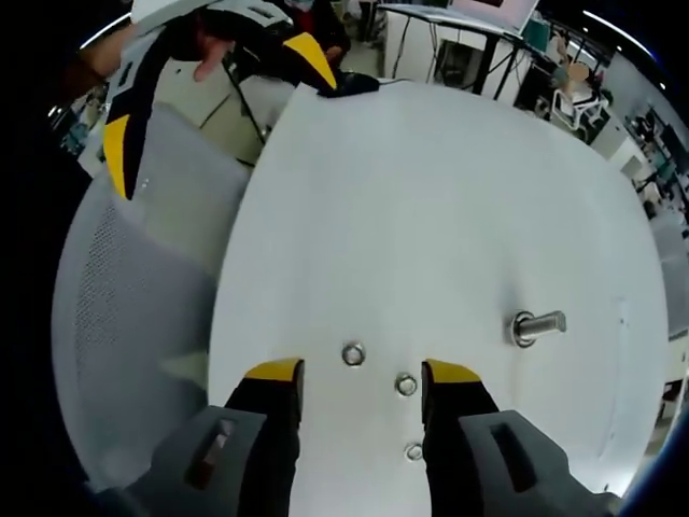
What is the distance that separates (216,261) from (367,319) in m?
0.175

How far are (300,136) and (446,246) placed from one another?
23.5 centimetres

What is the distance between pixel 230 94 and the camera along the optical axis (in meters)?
1.674

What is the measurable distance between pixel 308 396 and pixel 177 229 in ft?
0.661

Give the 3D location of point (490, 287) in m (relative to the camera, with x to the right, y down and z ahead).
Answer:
(0.134, 0.023, 0.193)

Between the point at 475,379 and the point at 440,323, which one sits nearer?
the point at 475,379

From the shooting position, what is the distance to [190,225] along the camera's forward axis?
0.194m

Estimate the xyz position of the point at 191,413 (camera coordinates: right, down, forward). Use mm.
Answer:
(-173, 161, 158)

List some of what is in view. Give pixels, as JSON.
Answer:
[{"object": "grey mesh chair", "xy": [129, 291]}]

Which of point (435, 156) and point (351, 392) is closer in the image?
point (351, 392)

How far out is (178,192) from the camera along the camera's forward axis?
174 mm

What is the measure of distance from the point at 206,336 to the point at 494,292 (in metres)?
0.299

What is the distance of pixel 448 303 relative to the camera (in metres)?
0.190

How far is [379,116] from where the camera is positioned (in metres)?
0.286

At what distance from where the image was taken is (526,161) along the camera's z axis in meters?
0.260

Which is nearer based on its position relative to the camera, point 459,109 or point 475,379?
point 475,379

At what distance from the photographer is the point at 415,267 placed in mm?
203

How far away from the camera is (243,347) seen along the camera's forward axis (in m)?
0.180
